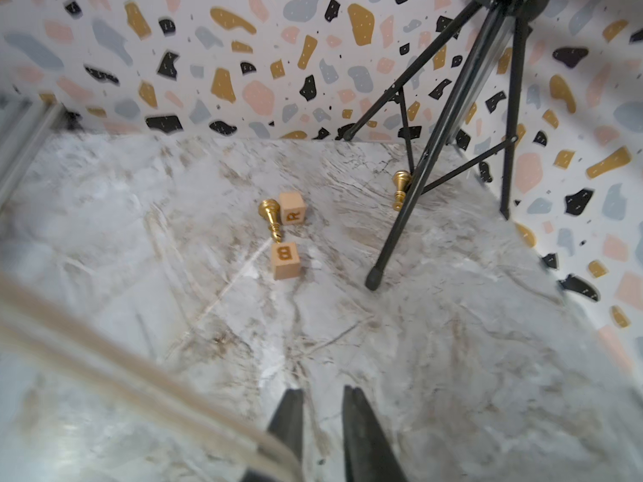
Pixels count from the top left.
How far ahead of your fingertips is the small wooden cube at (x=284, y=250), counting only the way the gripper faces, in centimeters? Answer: 23.0 centimeters
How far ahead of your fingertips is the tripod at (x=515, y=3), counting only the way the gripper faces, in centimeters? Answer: 28.4 centimeters
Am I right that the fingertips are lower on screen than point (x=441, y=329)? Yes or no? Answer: yes
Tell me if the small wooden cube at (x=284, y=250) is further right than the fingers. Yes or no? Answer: no
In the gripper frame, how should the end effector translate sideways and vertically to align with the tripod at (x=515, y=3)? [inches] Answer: right 7.2 inches, up 6.1 inches
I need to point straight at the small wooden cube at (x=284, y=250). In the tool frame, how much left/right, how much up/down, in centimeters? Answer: left 4.9 centimeters, down 7.2 centimeters
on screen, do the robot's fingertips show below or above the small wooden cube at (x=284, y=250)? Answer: below
